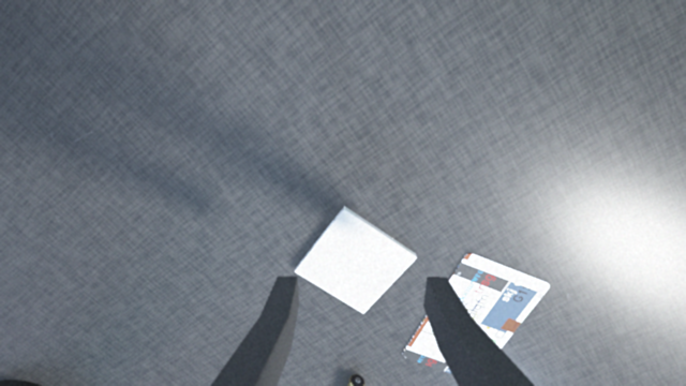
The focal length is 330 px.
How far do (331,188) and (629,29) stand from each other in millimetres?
149

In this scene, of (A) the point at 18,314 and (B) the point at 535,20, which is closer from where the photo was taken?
(B) the point at 535,20

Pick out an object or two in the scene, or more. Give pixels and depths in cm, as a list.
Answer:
- tile (355, 261): 18.5 cm
- card (487, 301): 19.5 cm

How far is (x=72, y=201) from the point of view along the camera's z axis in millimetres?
185

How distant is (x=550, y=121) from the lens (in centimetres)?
15.6

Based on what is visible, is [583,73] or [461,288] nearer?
[583,73]

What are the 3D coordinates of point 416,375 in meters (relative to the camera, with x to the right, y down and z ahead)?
(0.050, 0.123, 0.221)

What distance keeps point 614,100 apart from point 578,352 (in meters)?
0.155

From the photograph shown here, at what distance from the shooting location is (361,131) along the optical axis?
162 mm

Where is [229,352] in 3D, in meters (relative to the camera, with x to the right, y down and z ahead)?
(-0.077, 0.108, 0.222)

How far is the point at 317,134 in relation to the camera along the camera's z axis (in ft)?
0.538

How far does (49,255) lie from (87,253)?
0.97 inches

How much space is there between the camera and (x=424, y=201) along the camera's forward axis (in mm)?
174

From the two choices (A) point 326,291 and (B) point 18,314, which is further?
(B) point 18,314

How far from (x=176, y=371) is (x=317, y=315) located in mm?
115

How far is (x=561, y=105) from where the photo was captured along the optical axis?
15.3cm

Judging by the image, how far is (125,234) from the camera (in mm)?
191

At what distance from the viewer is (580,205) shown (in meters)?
0.171
